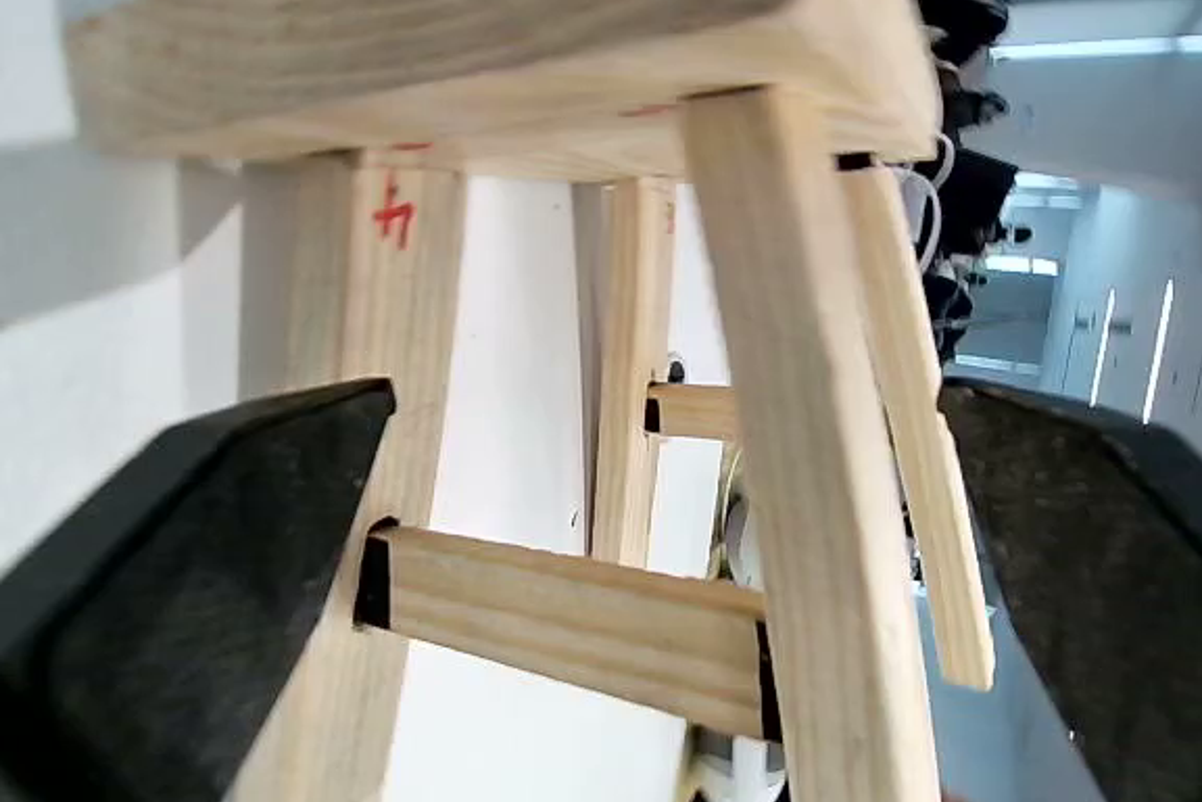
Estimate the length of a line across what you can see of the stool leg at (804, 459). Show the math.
Real size ≈ 2.0 cm
Edges: (747, 469), (887, 446)
Size in pixels = √((887 − 747)² + (469 − 446)²) = 142 px
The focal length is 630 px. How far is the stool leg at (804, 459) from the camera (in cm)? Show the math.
Distance from the camera = focal length × real size ÷ size in pixels = 630 × 2.0 ÷ 142 = 8.9 cm
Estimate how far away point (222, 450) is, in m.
0.064
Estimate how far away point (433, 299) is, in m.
0.139
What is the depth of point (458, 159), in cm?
14.3
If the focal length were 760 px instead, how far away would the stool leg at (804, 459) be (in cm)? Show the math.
Distance from the camera = focal length × real size ÷ size in pixels = 760 × 2.0 ÷ 142 = 10.7 cm
